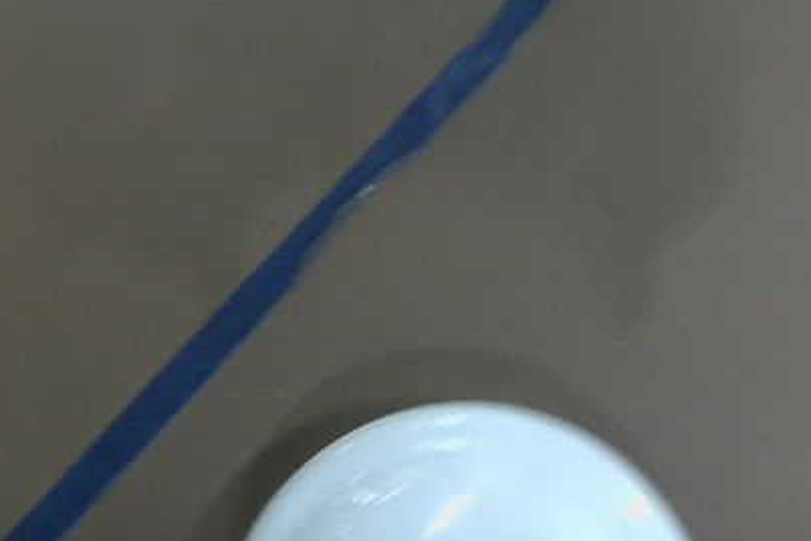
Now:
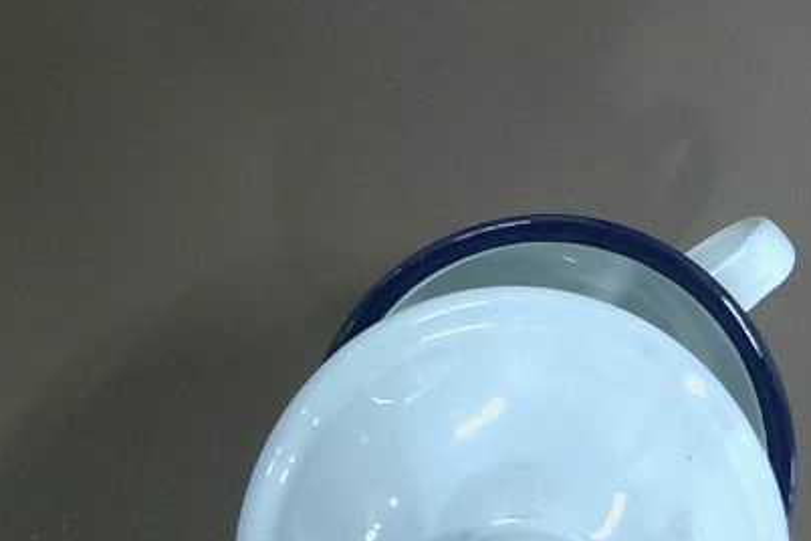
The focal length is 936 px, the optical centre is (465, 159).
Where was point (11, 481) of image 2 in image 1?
out of view
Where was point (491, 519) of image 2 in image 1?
out of view
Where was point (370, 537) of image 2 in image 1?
out of view
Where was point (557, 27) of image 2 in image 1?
out of view
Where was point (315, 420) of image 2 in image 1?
out of view
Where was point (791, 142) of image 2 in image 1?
out of view
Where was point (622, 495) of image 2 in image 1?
out of view
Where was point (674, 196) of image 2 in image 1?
out of view
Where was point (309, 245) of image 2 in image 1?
out of view
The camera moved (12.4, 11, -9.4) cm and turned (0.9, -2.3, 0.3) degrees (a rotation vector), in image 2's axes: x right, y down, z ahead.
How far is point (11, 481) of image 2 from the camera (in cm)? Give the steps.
In image 1: out of view, so can't triangulate
Depth by eye ~ 30.4 cm
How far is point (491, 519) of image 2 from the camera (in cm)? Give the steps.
In image 1: out of view, so can't triangulate
Depth by eye ~ 15.9 cm
